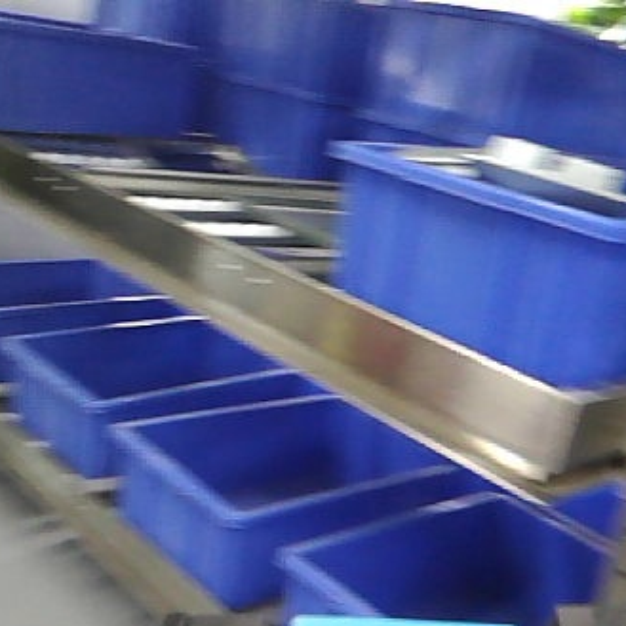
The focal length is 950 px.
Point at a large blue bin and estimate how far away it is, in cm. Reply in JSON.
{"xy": [273, 470], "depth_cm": 191.6}
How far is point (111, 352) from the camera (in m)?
2.118
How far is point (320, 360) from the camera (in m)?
0.940
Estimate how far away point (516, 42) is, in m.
1.423
